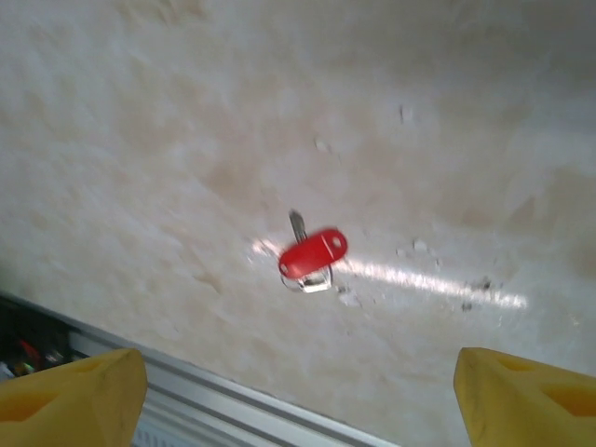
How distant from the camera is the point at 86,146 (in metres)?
0.299

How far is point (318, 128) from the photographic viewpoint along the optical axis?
216mm

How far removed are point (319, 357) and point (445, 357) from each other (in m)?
0.084

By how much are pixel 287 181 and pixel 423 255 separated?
3.70 inches

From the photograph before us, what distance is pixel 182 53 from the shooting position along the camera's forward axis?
0.240m

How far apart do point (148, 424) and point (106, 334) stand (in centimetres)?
10.1

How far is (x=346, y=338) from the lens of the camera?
0.246 m

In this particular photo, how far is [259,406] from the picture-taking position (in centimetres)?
29.6

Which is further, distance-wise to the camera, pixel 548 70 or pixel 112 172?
pixel 112 172

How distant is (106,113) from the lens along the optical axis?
0.280 m

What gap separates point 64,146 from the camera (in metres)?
0.310

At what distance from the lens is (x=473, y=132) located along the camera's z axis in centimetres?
18.3

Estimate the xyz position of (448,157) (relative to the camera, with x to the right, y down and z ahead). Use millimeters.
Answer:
(79, -37, 191)

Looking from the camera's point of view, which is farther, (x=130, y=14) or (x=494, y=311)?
(x=130, y=14)

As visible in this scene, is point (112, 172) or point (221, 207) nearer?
point (221, 207)

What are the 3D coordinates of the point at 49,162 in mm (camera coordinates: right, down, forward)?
(-221, -58, 323)

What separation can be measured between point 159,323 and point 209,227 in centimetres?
11.3
